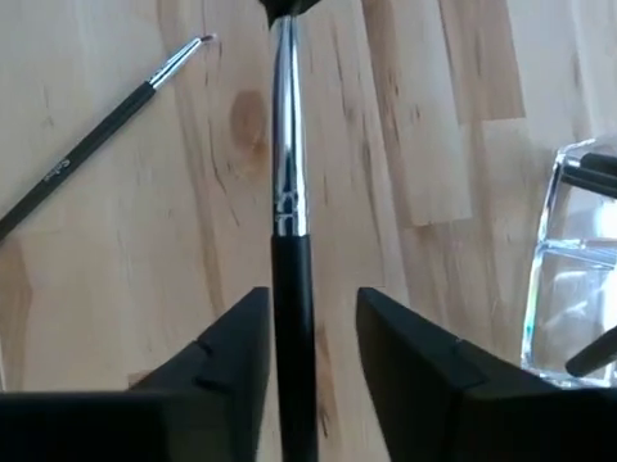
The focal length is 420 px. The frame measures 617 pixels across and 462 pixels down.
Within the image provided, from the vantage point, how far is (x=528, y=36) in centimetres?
23.9

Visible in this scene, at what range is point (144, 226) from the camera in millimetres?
170

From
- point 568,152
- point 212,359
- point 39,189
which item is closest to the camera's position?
point 212,359

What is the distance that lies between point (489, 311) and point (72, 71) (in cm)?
22.5

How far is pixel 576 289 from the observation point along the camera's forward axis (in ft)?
0.785

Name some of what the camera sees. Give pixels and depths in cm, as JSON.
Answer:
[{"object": "handle", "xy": [295, 295], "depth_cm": 7.8}]

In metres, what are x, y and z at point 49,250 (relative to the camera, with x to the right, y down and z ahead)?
(-0.102, 0.008, 0.157)

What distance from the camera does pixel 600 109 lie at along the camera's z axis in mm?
253

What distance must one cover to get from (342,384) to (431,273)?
6.9 centimetres

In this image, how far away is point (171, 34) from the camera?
0.177 m

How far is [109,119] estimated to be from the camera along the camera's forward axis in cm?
16.6

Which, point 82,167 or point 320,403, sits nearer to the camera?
point 82,167

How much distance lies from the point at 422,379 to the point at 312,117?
0.486 ft

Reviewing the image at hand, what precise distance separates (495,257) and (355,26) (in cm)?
13.7

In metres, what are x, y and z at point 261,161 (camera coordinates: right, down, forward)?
(-0.021, -0.031, 0.187)

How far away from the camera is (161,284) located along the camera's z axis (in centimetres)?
17.0

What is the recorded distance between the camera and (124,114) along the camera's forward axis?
0.550ft

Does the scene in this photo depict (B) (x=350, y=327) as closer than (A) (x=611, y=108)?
Yes
